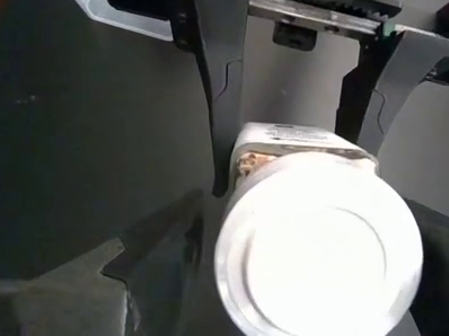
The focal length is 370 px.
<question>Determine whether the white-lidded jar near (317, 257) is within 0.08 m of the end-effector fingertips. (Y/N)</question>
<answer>Y</answer>
